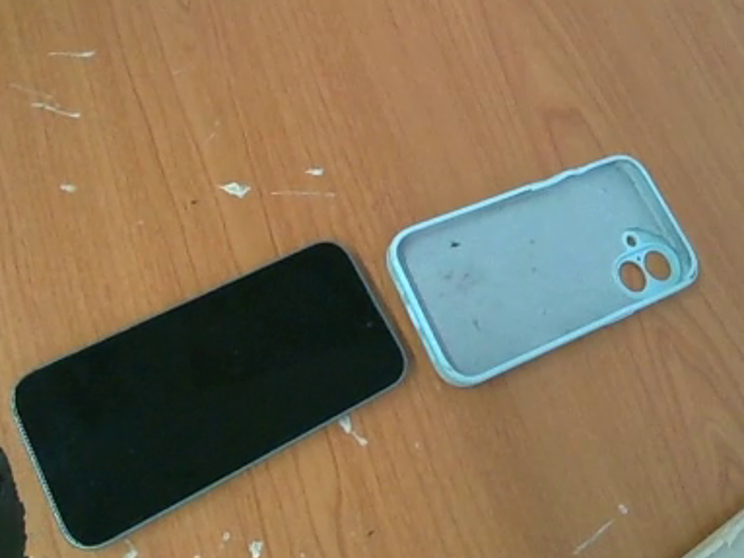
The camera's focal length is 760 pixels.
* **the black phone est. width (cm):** 6.8
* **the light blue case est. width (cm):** 7.7
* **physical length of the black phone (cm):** 14.6
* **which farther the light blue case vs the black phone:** light blue case
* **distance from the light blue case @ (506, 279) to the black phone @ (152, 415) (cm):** 16.8
